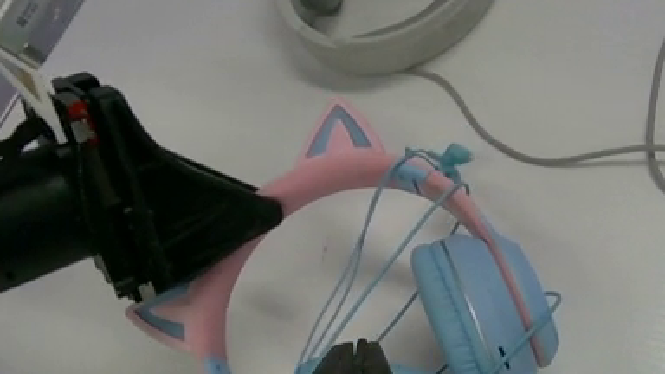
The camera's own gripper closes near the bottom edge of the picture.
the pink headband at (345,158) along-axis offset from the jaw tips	21.1cm
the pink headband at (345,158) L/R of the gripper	left
